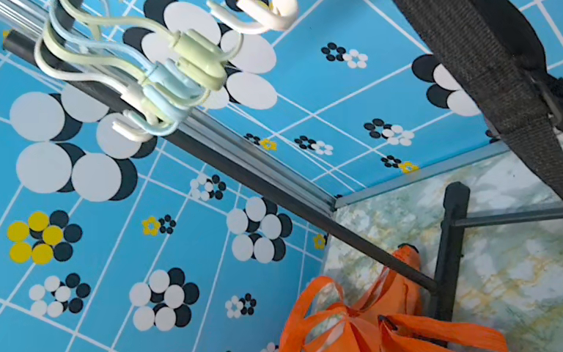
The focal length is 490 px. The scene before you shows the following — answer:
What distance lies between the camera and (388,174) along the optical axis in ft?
2.988

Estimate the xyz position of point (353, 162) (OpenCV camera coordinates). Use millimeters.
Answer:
(138, -27, 908)

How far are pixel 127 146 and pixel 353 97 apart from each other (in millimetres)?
413

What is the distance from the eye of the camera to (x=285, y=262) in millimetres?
1026

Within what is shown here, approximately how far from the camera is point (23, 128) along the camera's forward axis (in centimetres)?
79.4

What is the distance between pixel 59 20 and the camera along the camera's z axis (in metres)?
0.386

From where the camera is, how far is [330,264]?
938 mm

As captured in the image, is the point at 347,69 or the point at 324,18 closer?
the point at 324,18

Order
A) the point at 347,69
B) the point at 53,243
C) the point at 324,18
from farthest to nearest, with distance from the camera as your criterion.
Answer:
1. the point at 53,243
2. the point at 347,69
3. the point at 324,18

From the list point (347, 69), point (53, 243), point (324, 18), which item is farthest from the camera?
point (53, 243)

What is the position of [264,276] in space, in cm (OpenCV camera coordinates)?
(-2.9, 18.2, 100.4)

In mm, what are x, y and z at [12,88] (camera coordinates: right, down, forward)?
(-428, -135, 794)

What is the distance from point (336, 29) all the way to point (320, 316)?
456 millimetres

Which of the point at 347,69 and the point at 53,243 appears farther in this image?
the point at 53,243

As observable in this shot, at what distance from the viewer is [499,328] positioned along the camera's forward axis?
0.598 m

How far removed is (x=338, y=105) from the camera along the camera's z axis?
795 millimetres

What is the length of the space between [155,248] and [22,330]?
0.227 m

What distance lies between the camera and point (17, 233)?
76.5 cm

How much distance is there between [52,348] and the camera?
767 millimetres

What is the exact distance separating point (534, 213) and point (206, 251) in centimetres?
56.8

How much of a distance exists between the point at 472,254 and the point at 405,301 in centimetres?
11.3

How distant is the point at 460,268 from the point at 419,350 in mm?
121
